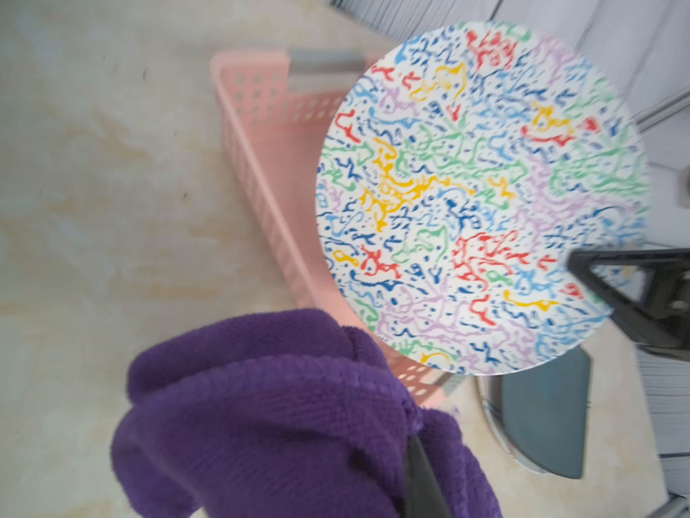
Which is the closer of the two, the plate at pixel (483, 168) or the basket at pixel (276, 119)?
The plate
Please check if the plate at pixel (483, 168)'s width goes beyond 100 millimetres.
Yes
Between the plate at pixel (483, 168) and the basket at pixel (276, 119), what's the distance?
7.8 inches
